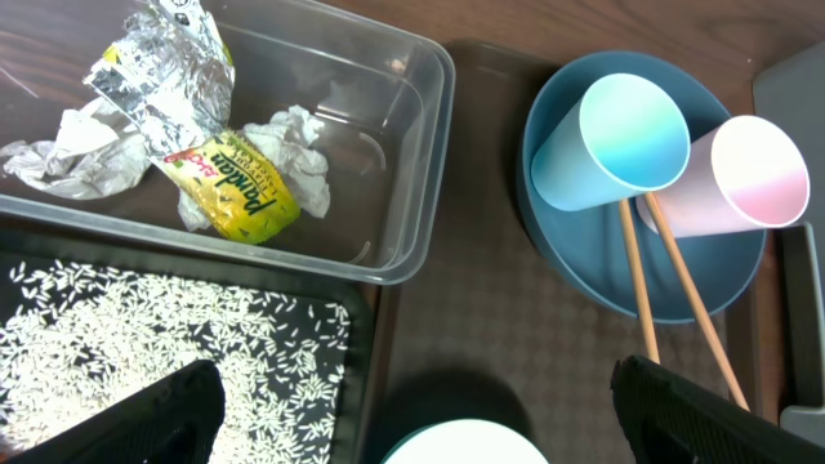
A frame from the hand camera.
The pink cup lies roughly thirty-two centimetres from the fingertips.
